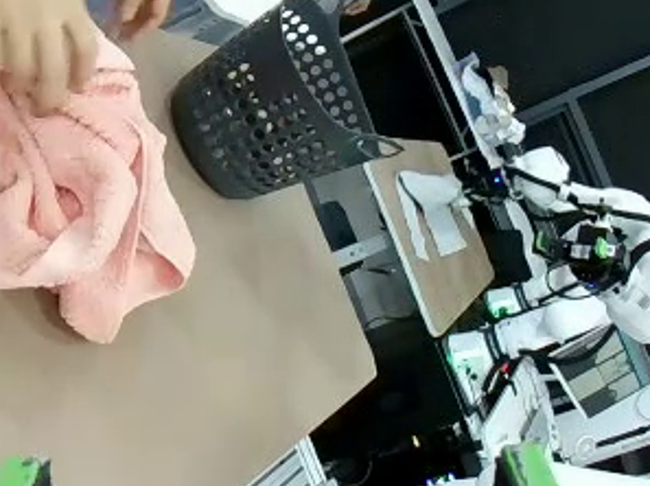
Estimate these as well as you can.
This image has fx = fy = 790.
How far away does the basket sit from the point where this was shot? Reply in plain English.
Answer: Along the camera's viewing axis, the basket is 94.0 centimeters out.
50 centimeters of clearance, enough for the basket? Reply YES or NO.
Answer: YES.
